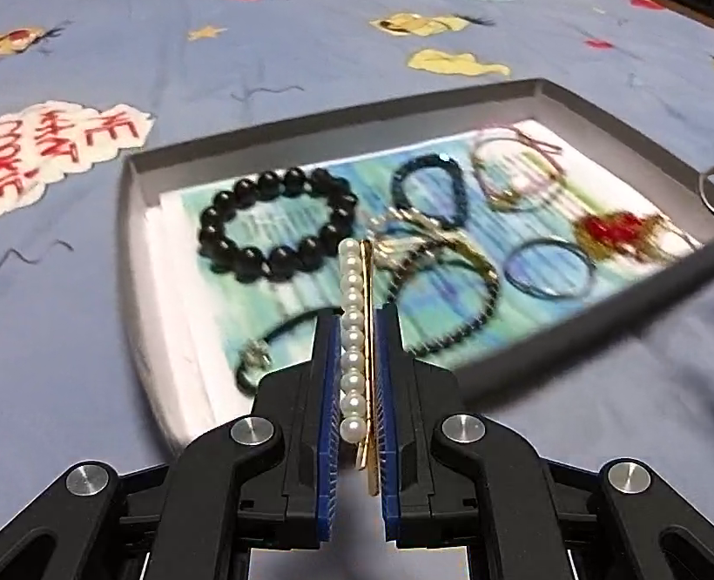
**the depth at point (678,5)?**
around 1.228 m

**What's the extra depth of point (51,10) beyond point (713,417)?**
around 0.390 m

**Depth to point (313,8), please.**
around 0.597 m

